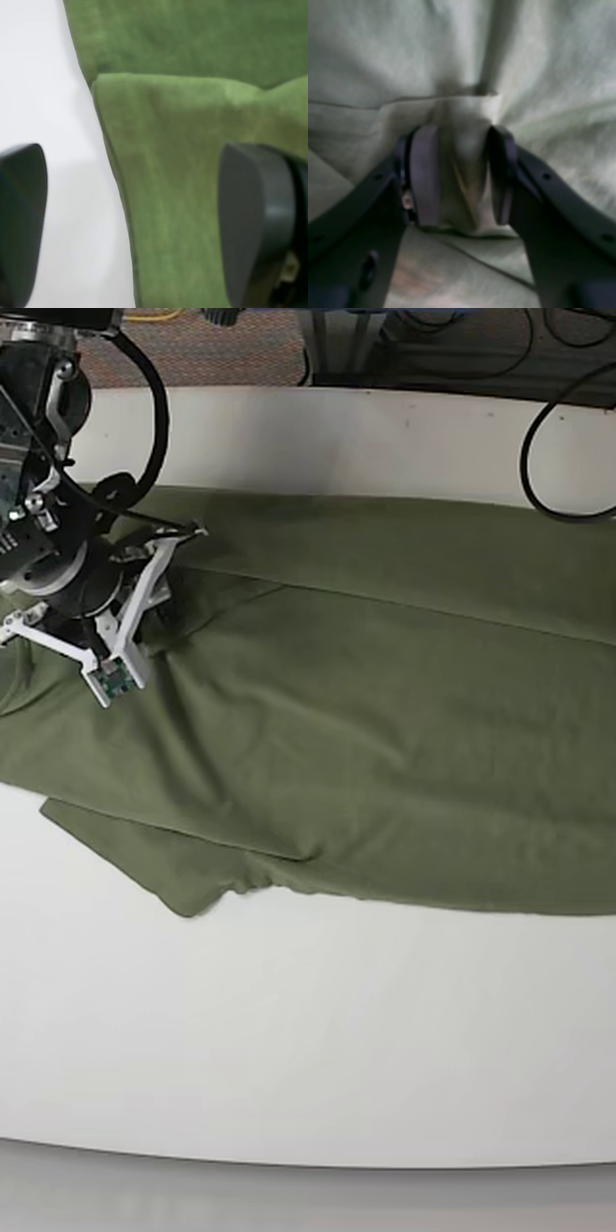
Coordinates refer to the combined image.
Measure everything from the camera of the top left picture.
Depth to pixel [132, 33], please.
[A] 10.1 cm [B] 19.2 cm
[B] 19.2 cm
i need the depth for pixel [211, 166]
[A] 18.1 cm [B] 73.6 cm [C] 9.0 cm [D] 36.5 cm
[A] 18.1 cm
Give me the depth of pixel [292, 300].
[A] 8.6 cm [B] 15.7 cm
[A] 8.6 cm
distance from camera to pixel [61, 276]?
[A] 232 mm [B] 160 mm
[A] 232 mm
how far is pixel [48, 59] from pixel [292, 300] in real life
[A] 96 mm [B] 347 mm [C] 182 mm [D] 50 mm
[C] 182 mm
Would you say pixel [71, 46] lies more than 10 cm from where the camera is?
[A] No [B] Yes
[B] Yes
